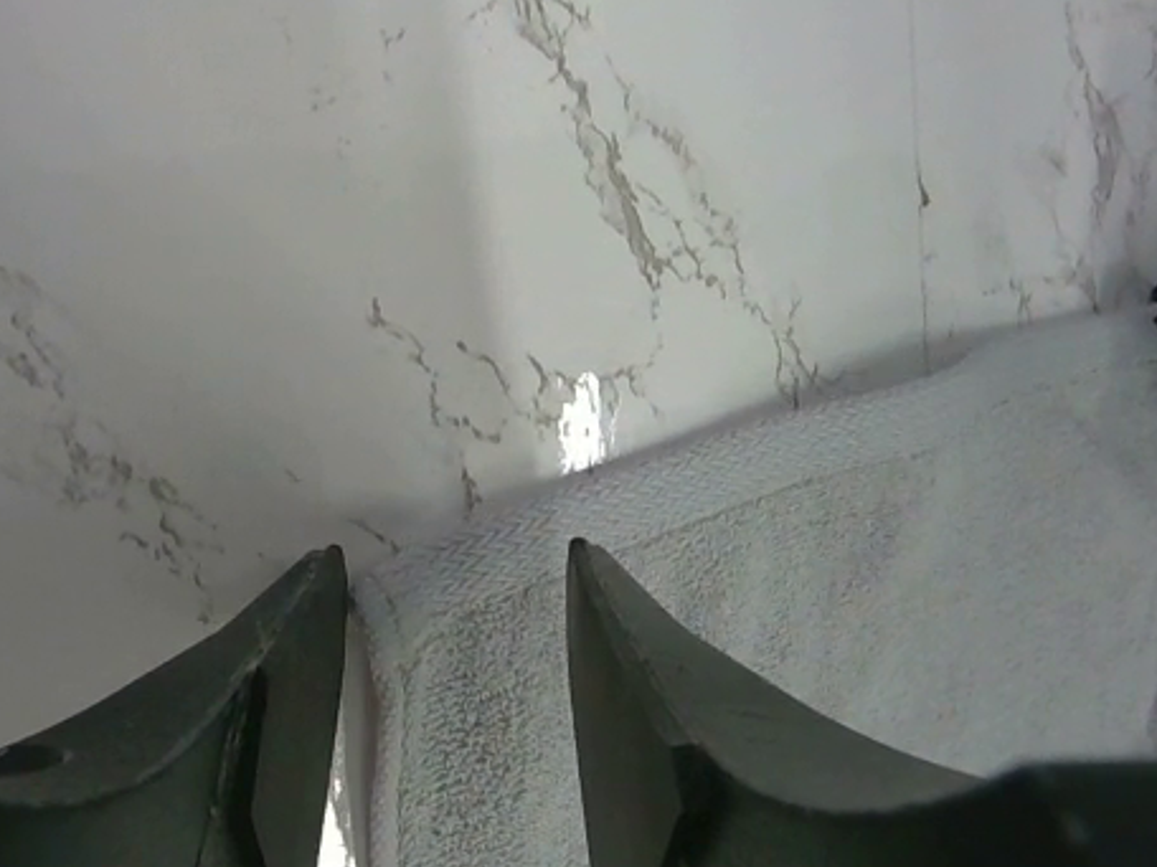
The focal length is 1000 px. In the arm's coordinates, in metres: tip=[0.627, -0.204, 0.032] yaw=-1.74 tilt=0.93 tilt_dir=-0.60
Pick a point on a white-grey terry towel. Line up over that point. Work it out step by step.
White-grey terry towel: at (940, 553)
Where the gripper would land: (412, 554)
Error right in the picture ≈ 0.135 m
Error up in the picture ≈ -0.012 m
Picture right, in the arm's axes = (cos(yaw), sin(yaw)) = (cos(-1.74), sin(-1.74)) = (-0.168, -0.986)
Picture up, in the arm's axes = (-sin(yaw), cos(yaw)) = (0.986, -0.168)
Move = error right * picture right + error up * picture up = 0.135 * (-0.168, -0.986) + (-0.012) * (0.986, -0.168) = (-0.035, -0.131) m
Goal = tip + move = (0.627, -0.204) + (-0.035, -0.131) = (0.592, -0.335) m
Length of the move = sqrt((-0.035)^2 + (-0.131)^2) = 0.136 m
Already lined up (within 0.02 m)? 0.136 >= 0.02, so no
